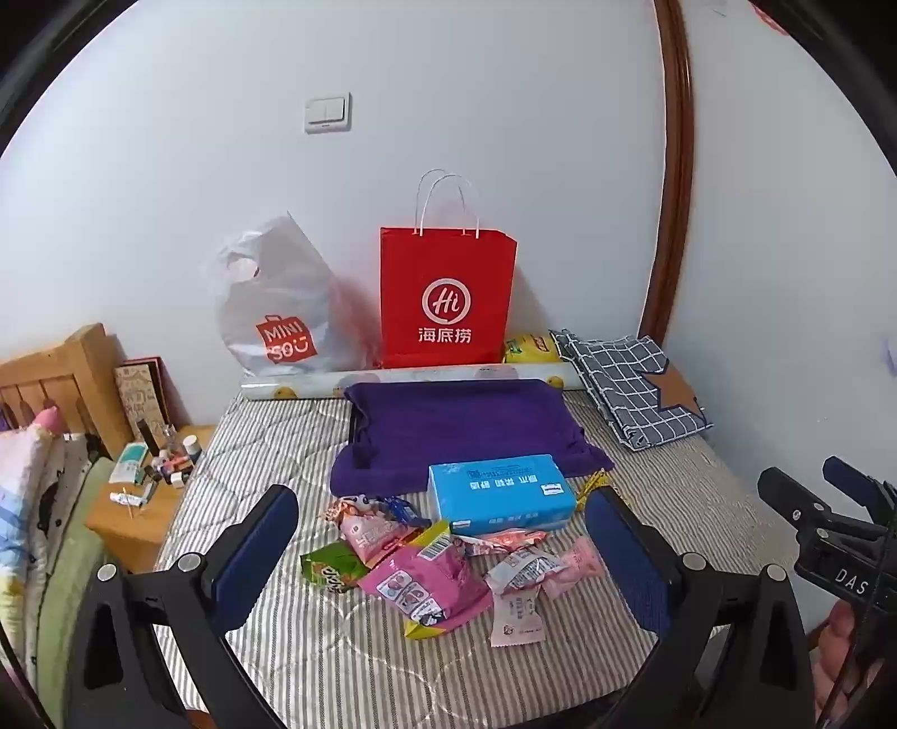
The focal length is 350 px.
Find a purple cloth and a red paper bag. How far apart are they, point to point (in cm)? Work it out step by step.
Purple cloth: at (409, 426), depth: about 52.8 cm
Red paper bag: at (443, 279), depth: about 56.0 cm
Difference in the image plane: about 24.7 cm
Depth difference = 56.0 - 52.8 = 3.2 cm
Straight-line distance = sqrt(difference in the image plane^2 + depth difference^2) = sqrt(24.7^2 + 3.2^2) = 24.9 cm
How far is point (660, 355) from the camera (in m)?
0.671
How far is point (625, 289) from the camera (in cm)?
75.8
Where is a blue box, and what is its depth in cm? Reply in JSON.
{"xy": [481, 497], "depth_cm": 34.8}
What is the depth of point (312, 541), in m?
0.344
